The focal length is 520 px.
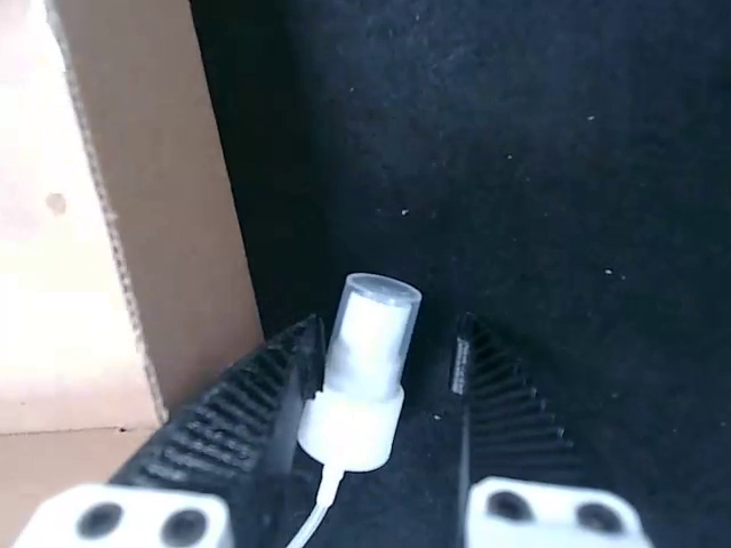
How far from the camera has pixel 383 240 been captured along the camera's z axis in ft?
0.406

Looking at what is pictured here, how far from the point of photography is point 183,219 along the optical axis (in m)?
0.107

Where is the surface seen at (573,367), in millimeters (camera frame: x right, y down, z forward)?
(49, 23, 119)

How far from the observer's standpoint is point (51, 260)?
0.148m

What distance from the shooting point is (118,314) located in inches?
5.77

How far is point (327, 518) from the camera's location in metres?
0.145

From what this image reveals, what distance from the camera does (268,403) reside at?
101mm

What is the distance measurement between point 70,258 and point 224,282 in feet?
0.187

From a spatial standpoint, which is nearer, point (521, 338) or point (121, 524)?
point (121, 524)

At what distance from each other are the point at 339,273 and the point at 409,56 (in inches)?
2.06

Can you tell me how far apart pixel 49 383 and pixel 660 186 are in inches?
6.77

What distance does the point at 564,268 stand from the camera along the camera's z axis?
0.115 meters

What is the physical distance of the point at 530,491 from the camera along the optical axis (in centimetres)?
7.9

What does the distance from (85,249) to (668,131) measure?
14.6 cm

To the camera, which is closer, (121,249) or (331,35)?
(121,249)

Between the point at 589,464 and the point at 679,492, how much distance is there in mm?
52

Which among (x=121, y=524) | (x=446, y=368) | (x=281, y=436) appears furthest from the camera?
(x=446, y=368)

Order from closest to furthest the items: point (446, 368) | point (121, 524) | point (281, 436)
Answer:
point (121, 524) < point (281, 436) < point (446, 368)

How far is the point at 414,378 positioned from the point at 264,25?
91 mm

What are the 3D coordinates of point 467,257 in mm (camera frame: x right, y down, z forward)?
(25, -3, 120)

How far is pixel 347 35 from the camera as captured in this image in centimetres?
11.6

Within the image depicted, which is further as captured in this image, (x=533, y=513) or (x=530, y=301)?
(x=530, y=301)

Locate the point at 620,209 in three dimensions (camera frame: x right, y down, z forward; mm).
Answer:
(55, -12, 110)
